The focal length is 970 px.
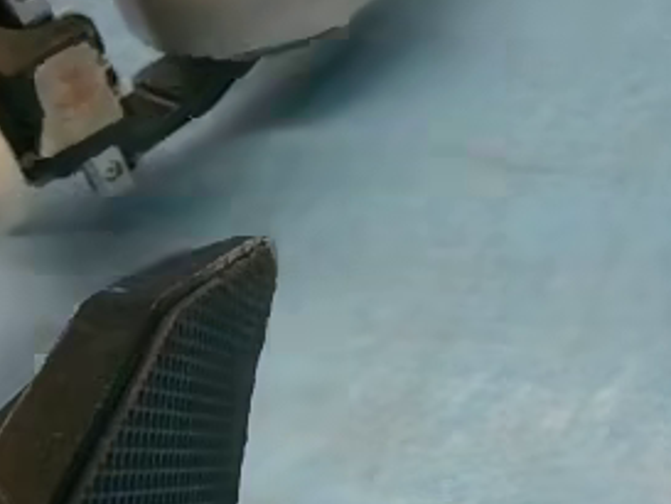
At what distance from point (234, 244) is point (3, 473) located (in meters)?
0.036

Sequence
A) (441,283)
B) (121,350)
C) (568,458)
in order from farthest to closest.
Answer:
(441,283), (568,458), (121,350)

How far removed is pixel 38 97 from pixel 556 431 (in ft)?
0.560

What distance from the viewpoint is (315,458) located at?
9.52 inches

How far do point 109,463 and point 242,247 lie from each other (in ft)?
0.104

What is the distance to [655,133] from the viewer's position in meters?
0.253

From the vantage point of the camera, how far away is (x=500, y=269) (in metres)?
0.251

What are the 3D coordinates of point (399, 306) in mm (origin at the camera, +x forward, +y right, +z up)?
(262, 18, -14)

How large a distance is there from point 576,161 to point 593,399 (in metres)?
0.080

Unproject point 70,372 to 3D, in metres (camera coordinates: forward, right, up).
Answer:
(0.076, -0.019, -0.009)

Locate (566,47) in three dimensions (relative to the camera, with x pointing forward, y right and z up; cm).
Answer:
(30.3, 7.5, 6.6)

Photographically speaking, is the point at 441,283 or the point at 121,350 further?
the point at 441,283

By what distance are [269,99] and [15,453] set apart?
1.011 feet

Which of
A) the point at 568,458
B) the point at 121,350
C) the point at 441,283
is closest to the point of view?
the point at 121,350

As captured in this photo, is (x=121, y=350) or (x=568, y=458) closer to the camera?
(x=121, y=350)

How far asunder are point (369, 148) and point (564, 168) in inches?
2.99

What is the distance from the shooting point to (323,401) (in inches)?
9.97

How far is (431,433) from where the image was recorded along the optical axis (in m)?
0.228

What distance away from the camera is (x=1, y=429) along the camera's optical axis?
0.237ft

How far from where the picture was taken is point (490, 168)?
0.281 metres

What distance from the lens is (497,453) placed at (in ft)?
0.704

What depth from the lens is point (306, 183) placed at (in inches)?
12.69
